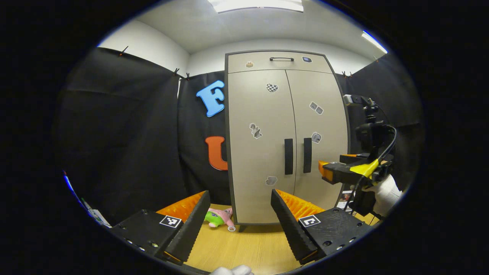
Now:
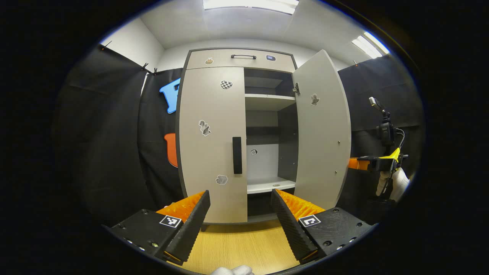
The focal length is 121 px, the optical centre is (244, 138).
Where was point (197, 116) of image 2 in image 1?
[247, 119]
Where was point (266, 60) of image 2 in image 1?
[303, 61]
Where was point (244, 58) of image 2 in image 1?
[283, 61]
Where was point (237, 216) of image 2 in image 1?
hidden
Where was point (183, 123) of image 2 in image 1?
[233, 126]
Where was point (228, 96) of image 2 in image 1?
[275, 98]
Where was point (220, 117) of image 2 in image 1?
[270, 120]
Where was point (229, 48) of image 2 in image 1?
[264, 51]
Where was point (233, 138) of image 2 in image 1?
[285, 140]
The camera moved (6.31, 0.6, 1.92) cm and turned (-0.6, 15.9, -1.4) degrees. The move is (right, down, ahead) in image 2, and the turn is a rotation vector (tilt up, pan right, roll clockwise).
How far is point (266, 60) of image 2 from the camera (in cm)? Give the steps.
Match in image 1: (303, 61)
Lens distortion: too large to triangulate
Depth by eye ≈ 45.6 cm
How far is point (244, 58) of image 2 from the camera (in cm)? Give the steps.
Match in image 1: (283, 61)
Lens distortion: too large to triangulate
Depth by eye ≈ 43.9 cm
